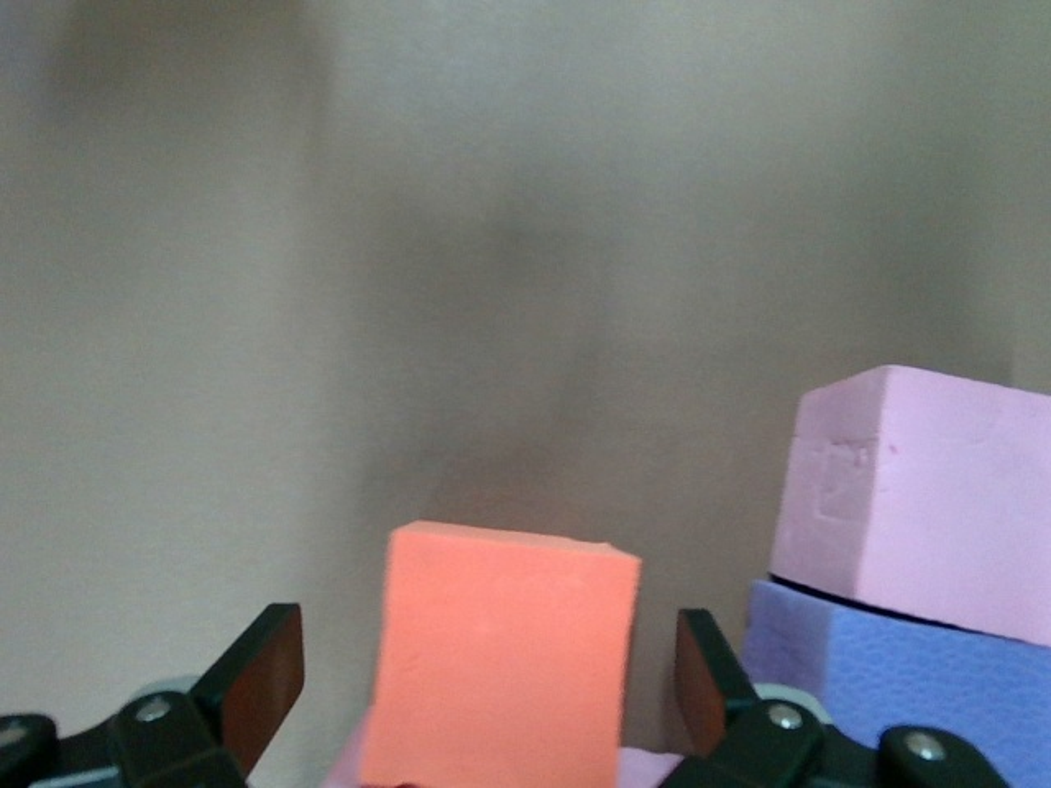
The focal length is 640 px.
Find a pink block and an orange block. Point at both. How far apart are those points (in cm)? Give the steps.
Pink block: at (917, 501), depth: about 16.4 cm
Orange block: at (504, 623), depth: about 13.4 cm
Difference across the image: about 10.8 cm
Depth difference = 16.4 - 13.4 = 3.0 cm
Straight-line distance = sqrt(difference across the image^2 + depth difference^2) = sqrt(10.8^2 + 3.0^2) = 11.2 cm
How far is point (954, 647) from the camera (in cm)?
15.9
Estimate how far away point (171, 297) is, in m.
0.218
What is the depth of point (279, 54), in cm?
23.2
